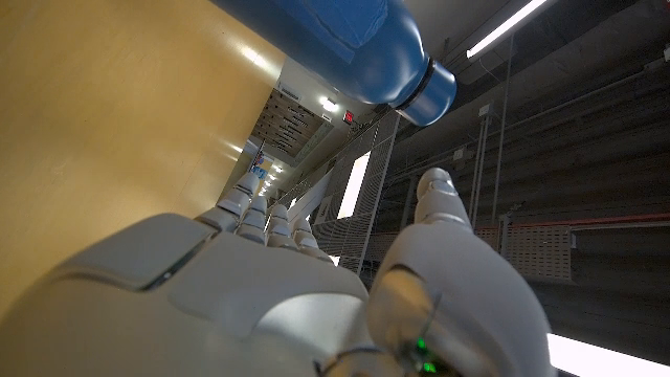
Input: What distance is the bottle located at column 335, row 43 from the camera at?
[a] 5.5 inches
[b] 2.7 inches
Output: [a]
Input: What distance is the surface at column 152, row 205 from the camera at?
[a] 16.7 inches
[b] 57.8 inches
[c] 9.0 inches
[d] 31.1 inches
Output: [a]
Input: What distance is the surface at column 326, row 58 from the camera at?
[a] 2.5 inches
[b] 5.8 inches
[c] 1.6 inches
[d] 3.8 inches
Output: [b]
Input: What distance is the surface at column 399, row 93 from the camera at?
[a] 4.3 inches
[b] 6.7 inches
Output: [b]
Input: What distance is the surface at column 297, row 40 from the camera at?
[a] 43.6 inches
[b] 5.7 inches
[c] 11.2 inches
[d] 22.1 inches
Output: [b]
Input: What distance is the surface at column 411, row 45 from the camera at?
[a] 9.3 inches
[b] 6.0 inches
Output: [b]
